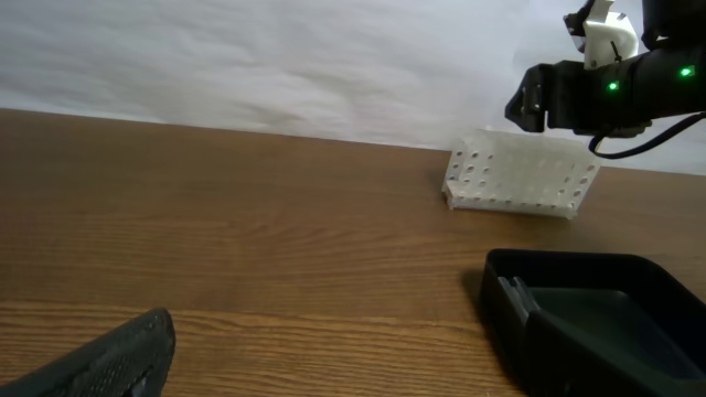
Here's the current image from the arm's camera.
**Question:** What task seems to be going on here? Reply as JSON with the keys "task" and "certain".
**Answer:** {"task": "a robot arm seems to be reaching toward or working with a white perforated rack on a table", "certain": false}

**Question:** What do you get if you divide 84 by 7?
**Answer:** Dividing 84 by 7 gives 12.

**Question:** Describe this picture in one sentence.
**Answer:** A black robot arm with green lights reaches over a white perforated rack on a brown wooden table, with a black tray nearby and white sheeting behind.

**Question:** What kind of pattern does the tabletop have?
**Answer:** The tabletop has a brown wood-grain pattern.

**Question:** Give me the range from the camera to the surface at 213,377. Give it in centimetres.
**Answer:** 24.6

